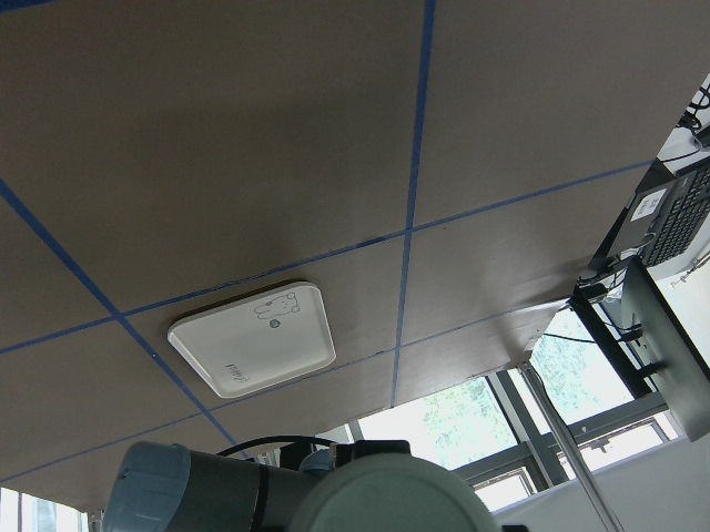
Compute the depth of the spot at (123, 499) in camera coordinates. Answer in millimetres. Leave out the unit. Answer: 396
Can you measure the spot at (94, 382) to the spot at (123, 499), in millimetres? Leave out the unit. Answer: 429
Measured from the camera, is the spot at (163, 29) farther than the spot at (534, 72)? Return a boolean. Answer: false
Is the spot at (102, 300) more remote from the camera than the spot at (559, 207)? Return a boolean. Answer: false
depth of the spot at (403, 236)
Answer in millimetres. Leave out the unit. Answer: 722
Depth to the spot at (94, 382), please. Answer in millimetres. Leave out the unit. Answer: 770
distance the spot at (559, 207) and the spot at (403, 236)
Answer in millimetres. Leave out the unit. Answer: 267
